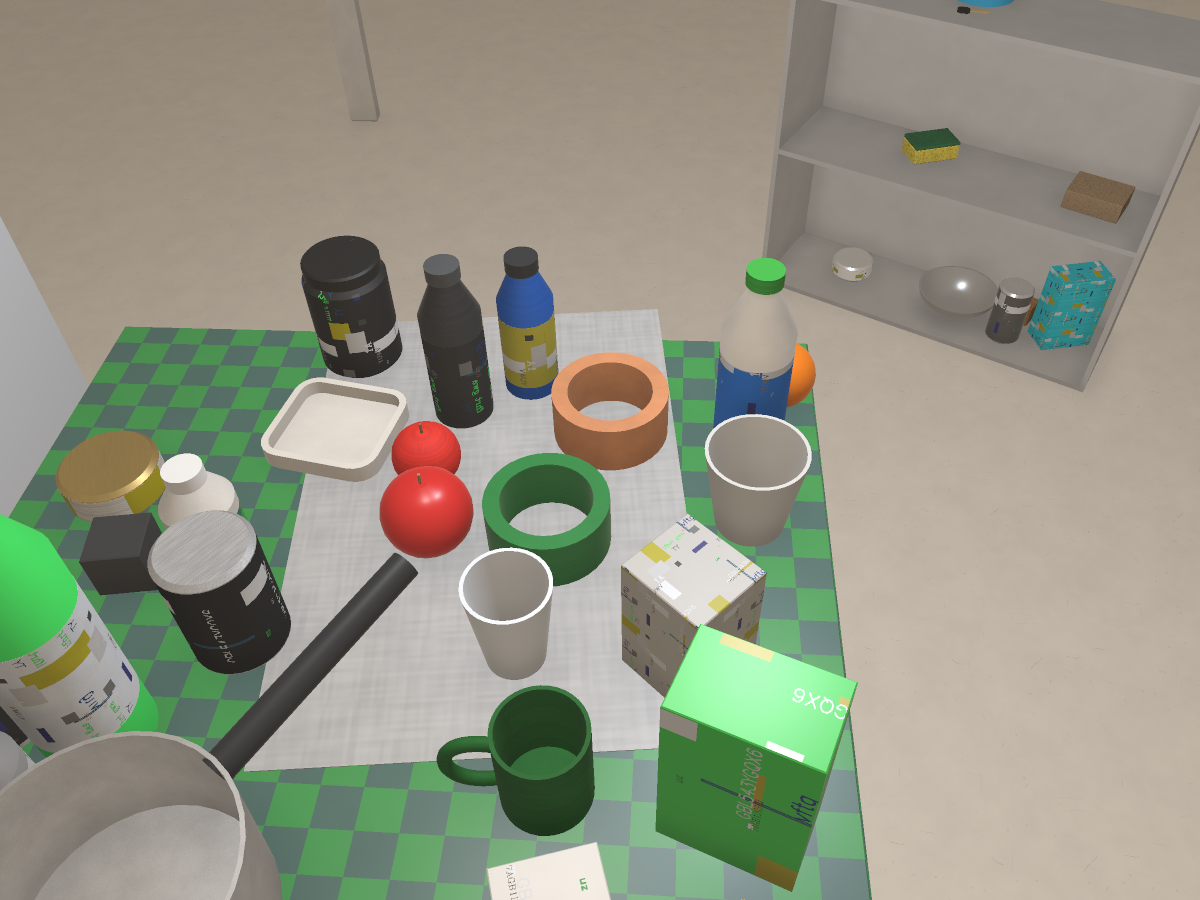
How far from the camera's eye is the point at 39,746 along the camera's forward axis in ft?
2.23

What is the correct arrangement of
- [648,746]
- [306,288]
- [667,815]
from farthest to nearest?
[306,288] → [648,746] → [667,815]

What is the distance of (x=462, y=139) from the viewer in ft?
8.80

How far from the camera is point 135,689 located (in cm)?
70.4

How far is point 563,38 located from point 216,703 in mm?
2755

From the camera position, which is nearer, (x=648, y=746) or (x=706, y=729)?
(x=706, y=729)

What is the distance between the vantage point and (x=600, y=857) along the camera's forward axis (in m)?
0.64

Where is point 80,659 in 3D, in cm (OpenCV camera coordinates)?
(-32.6, 13.2, 63.8)

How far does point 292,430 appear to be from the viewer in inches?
37.02

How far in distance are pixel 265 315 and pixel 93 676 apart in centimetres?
163.6

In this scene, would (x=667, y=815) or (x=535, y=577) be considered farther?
(x=535, y=577)

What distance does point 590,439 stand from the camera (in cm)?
87.6

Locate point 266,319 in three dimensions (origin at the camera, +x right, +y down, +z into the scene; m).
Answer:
(-0.712, -0.279, 2.171)

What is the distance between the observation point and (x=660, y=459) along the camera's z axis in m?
0.91

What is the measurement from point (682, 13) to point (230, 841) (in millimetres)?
3048

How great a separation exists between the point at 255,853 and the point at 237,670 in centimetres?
18.8

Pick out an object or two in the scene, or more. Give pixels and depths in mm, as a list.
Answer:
- box (747, 753): 550 mm
- cup (759, 465): 854 mm

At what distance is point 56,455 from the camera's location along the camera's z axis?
3.051 ft
